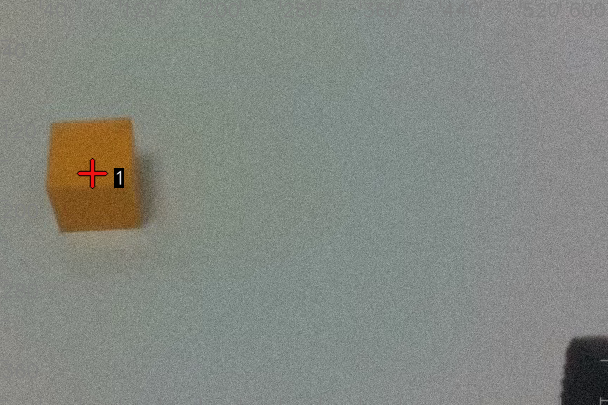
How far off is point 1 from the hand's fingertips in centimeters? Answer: 26.5 cm
